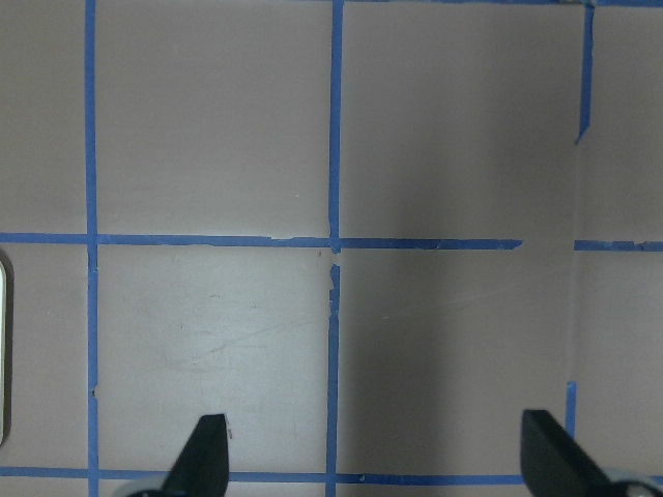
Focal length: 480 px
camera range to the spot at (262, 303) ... 481 millimetres.
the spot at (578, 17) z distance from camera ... 466 millimetres.
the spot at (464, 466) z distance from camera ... 488 millimetres.
